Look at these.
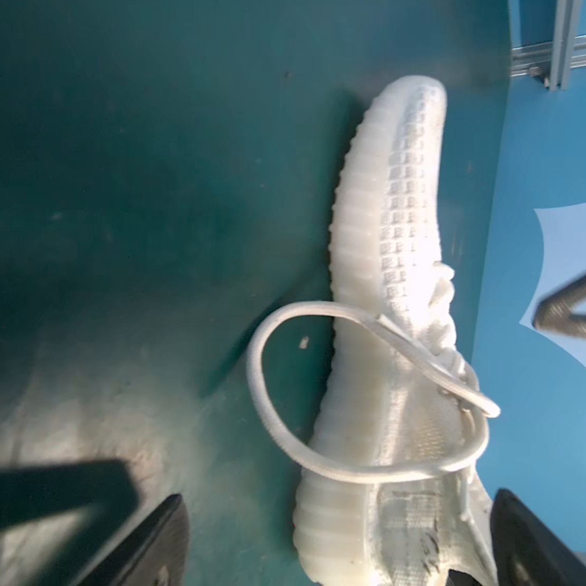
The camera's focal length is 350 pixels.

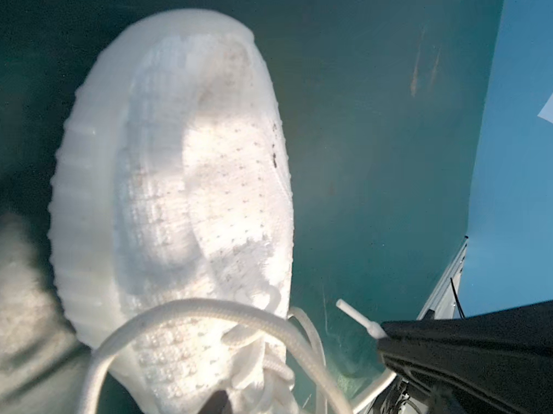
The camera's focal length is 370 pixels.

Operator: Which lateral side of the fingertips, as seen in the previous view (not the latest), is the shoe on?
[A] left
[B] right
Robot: [B] right
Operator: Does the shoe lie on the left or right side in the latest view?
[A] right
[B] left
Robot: [B] left
